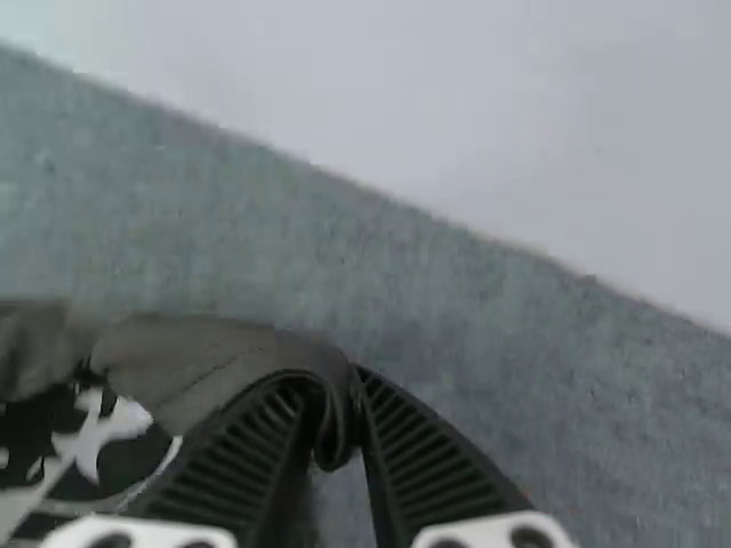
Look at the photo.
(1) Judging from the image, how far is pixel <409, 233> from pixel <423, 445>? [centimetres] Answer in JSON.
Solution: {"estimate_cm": 28.1}
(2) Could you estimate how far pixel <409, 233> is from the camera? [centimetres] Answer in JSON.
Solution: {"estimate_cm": 36.9}
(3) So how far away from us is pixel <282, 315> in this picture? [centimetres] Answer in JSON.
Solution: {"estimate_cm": 32.0}
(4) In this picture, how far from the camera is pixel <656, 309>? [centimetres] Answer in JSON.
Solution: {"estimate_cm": 39.4}
